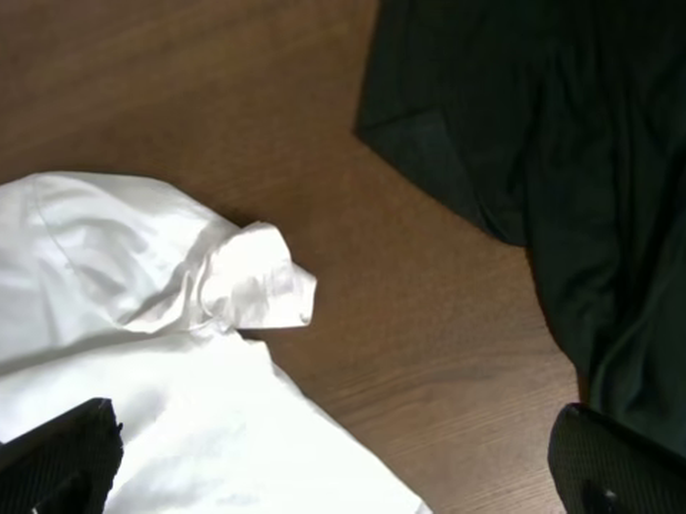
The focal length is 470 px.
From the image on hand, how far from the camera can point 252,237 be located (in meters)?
0.326

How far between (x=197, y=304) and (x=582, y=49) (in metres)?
0.331

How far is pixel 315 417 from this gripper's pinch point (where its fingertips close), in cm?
23.1

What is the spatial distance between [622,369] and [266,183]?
0.270 metres

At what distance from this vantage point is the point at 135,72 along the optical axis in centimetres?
35.1

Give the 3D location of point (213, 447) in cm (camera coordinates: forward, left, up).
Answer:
(31.2, 8.8, -12.9)

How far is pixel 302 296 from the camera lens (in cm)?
32.5

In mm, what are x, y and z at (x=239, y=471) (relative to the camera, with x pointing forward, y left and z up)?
(310, 70, -145)

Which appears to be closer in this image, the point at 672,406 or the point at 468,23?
the point at 672,406

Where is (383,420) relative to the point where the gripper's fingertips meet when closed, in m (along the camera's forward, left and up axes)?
(0.218, -0.029, -0.076)

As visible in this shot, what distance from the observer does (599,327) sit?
30.7 centimetres

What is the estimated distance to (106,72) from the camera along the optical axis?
1.154 feet

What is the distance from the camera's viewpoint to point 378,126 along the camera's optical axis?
0.337 m

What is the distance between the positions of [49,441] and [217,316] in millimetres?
255

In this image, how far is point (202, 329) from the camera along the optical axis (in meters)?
0.323

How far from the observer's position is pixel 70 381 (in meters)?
0.320

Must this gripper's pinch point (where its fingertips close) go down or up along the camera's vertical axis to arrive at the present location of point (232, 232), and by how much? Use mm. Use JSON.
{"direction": "up", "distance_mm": 52}

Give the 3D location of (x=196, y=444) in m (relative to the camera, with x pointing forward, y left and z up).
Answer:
(0.313, 0.100, -0.128)

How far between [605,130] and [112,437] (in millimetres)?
347

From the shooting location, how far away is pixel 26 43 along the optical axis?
357 mm

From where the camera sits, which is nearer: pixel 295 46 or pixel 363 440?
pixel 363 440

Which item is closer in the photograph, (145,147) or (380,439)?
(380,439)

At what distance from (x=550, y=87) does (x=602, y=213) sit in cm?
9.8

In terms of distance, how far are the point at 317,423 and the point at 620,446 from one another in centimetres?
25.9

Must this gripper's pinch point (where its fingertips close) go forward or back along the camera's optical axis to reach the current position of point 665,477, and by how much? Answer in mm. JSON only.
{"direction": "back", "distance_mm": 29}
